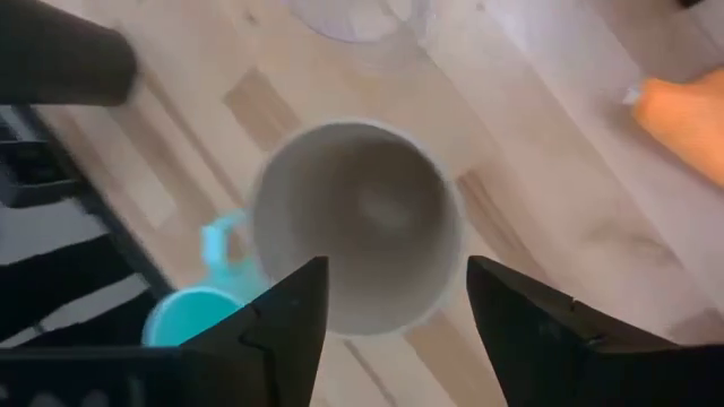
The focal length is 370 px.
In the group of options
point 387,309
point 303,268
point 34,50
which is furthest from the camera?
point 34,50

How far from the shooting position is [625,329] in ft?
0.209

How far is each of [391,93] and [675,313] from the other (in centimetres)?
22.6

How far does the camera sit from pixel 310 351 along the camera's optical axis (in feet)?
0.269

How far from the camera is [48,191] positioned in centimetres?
29.6

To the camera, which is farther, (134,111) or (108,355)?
(134,111)

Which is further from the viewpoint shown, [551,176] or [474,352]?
[474,352]

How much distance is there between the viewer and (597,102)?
0.706ft

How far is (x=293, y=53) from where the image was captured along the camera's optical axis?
0.250 m

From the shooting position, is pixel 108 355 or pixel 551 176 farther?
pixel 551 176

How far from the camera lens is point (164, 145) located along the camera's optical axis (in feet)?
0.938

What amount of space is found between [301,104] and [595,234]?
21.0 centimetres

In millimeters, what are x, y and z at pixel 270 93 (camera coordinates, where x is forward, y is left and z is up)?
(259, 65, 79)

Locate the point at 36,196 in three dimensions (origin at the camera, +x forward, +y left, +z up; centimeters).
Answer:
(28.7, 25.8, 0.7)

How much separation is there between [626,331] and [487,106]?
0.189 metres

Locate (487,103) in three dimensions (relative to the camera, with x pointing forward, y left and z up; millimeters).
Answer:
(229, -77, 64)

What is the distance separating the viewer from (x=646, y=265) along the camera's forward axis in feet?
0.741

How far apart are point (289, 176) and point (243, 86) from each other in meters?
0.142

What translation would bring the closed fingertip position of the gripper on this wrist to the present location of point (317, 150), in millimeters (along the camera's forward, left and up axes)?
(48, 30, 42)

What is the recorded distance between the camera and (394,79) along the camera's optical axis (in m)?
0.238

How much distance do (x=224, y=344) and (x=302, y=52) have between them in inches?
9.02

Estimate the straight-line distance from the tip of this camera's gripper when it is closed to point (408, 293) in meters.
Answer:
0.058

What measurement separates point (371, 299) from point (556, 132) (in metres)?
0.154

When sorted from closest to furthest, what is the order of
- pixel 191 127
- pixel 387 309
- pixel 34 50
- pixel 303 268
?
pixel 303 268 → pixel 387 309 → pixel 34 50 → pixel 191 127

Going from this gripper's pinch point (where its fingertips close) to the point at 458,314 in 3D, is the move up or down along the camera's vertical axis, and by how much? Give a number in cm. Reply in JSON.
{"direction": "down", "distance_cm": 5.8}

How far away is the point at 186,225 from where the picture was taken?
296mm

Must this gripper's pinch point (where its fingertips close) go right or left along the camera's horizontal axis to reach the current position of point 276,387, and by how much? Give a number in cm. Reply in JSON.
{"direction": "left", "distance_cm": 2.5}
